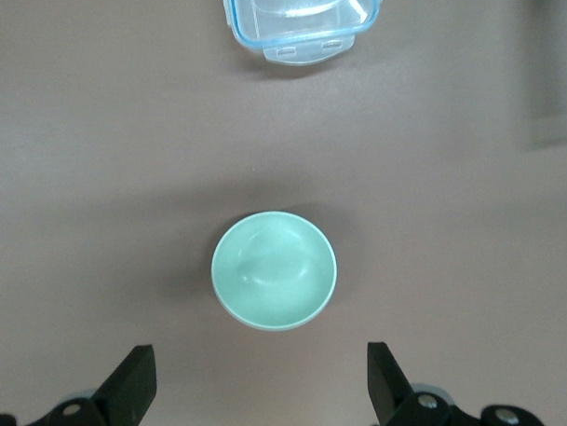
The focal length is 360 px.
Of point 395,38 and point 169,336, the camera is closer to point 395,38.
Seen from the camera, point 218,212 lies at a depth of 410 millimetres.
Point 494,287 lies at roughly 426 millimetres from the camera.
The 3D distance between point 169,336 and point 395,38 comes to 425 millimetres.
The segment joining point 267,274 and point 361,222 has a length of 123 millimetres.
Relative to the camera, point 167,170 sits at a depth of 401 millimetres.
